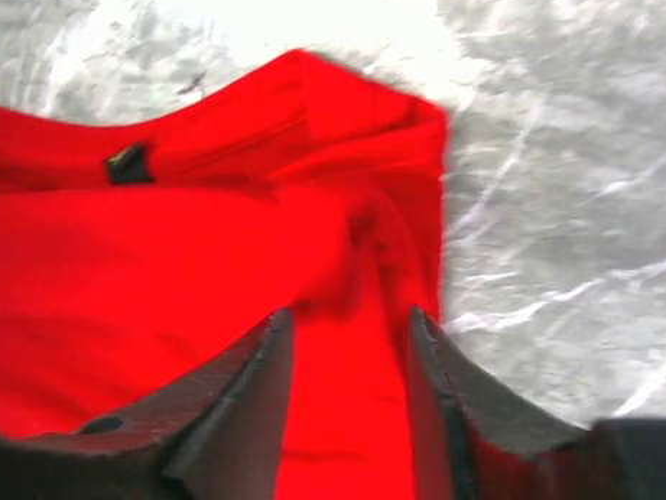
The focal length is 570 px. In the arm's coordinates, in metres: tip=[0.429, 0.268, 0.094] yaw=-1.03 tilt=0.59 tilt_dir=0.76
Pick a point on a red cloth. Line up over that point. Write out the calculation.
Red cloth: at (59, 292)
Going straight down, the gripper lands at: (377, 262)
Error right in the image ≈ -0.115 m
Error up in the image ≈ -0.014 m
Image right, in the arm's axes = (cos(yaw), sin(yaw)) = (cos(-1.03), sin(-1.03)) = (0.515, -0.857)
Image up, in the arm's axes = (-sin(yaw), cos(yaw)) = (0.857, 0.515)
Move = error right × image right + error up × image up = -0.115 × (0.515, -0.857) + (-0.014) × (0.857, 0.515) = (-0.071, 0.091) m
New position = tip + move = (0.429, 0.268) + (-0.071, 0.091) = (0.358, 0.359) m
Length of the move = √((-0.071)² + 0.091²) = 0.115 m
Lined up already (within 0.02 m)? 0.115 ≥ 0.02, so no
